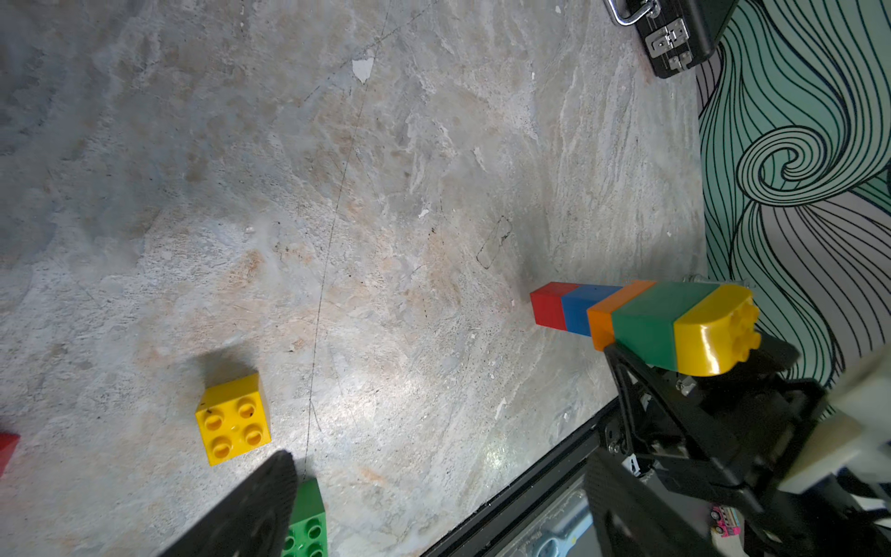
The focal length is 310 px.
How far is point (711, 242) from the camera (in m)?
0.60
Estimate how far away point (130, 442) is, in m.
0.19
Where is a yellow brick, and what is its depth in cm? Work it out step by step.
Pixel: (230, 414)
Endpoints: (223, 384), (244, 452)
Size in the image = sqrt((244 - 223)**2 + (452 - 384)**2) = 71 px
Physical size ~ 4.2 cm
Distance = focal length * physical size / size in the image = 310 * 4.2 / 71 = 18.3 cm
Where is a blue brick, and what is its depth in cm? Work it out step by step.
Pixel: (586, 294)
Endpoints: (567, 330), (596, 285)
Size in the image = sqrt((596 - 567)**2 + (330 - 285)**2) = 54 px
Physical size ~ 4.6 cm
Distance = focal length * physical size / size in the image = 310 * 4.6 / 54 = 26.4 cm
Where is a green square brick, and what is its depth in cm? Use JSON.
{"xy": [645, 320], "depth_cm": 20.5}
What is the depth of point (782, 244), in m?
0.53
